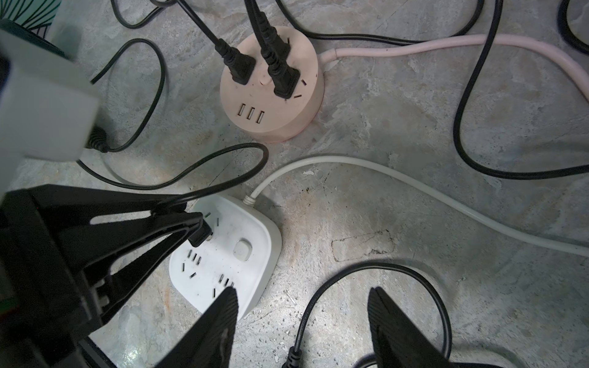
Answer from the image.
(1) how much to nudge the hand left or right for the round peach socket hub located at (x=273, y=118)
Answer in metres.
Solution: To line the gripper up with the round peach socket hub located at (x=273, y=118), it needs to move 0.03 metres to the left.
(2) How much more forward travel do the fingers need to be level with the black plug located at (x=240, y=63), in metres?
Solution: In the pointing direction, the distance still to close between the jaws and the black plug located at (x=240, y=63) is 0.16 metres.
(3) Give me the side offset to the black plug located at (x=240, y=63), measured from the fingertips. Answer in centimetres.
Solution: The side-to-side move that centers the gripper on the black plug located at (x=240, y=63) is 6 centimetres to the left.
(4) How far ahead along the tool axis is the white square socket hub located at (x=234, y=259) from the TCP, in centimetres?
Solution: Along where the gripper points, the separation between its tips and the white square socket hub located at (x=234, y=259) is 8 centimetres.
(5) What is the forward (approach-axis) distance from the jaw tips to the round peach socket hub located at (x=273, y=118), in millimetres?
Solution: The remaining forward travel before the fingers are even with the round peach socket hub located at (x=273, y=118) is 144 millimetres.
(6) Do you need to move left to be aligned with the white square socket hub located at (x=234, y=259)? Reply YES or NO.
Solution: YES
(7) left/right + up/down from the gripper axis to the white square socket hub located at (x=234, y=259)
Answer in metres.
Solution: To center the white square socket hub located at (x=234, y=259) on the tool axis, the gripper moves 0.06 metres to the left and 0.06 metres down.
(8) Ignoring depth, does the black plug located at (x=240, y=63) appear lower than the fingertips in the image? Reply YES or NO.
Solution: NO.
